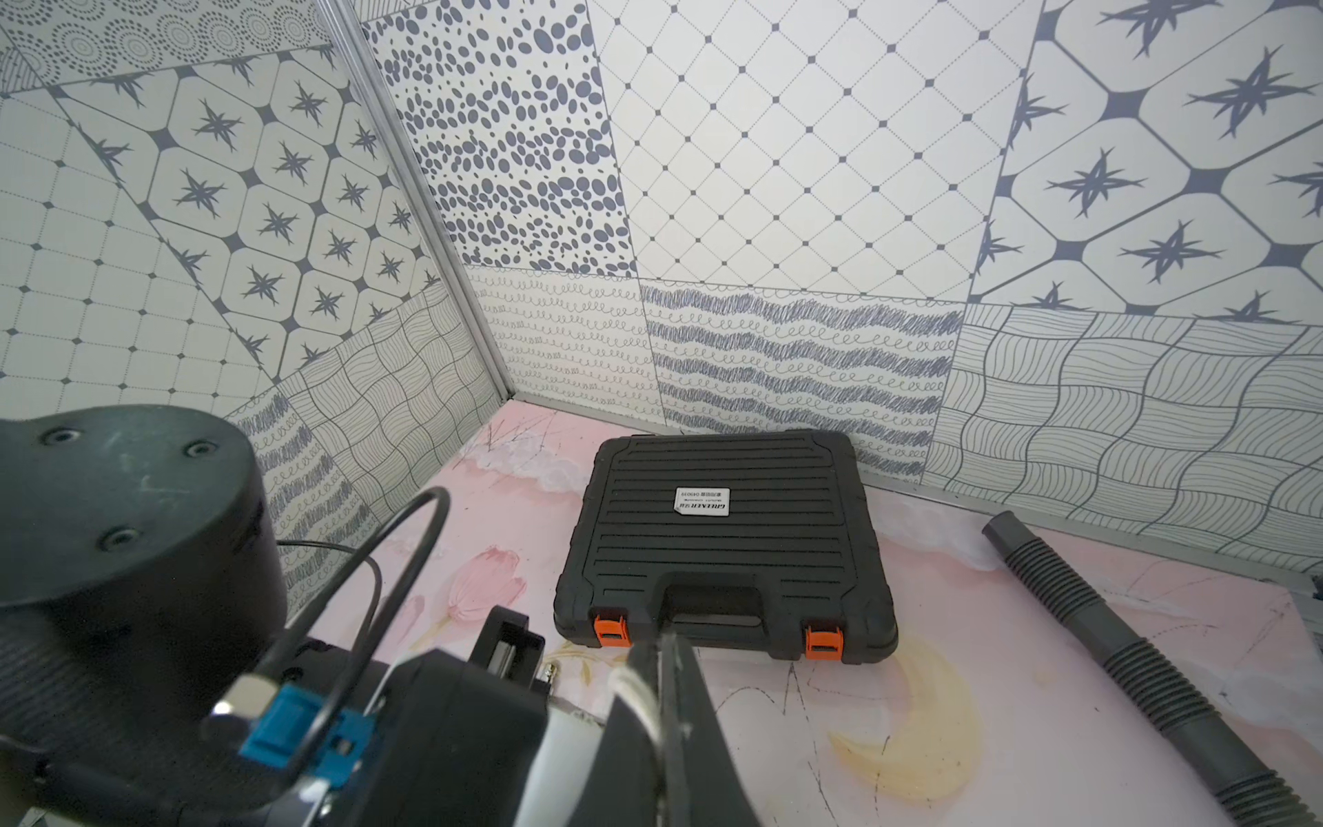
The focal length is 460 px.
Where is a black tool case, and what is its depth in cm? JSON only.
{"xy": [769, 578], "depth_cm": 50.3}
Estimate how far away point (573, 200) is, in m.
0.660
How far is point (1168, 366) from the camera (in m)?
0.450
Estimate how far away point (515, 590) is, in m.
0.637
